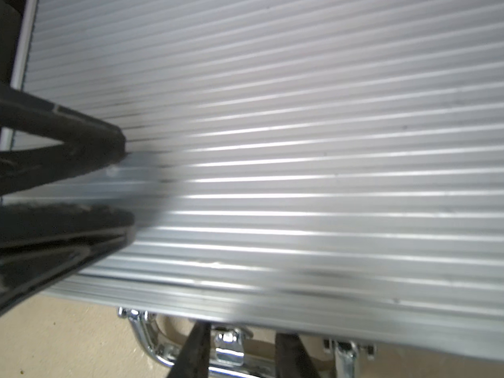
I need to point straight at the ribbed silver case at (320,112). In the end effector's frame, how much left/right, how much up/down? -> Right: 25 millimeters, then up: 68 millimeters.
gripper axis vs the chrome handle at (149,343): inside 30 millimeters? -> No.
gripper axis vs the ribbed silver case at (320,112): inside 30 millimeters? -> No.
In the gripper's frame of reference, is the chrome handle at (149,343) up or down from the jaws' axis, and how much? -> Down: 58 millimeters.
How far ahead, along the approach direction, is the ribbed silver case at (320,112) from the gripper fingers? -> 27 millimeters.
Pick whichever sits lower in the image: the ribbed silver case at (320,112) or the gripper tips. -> The gripper tips.
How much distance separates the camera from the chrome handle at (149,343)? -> 154 millimeters.
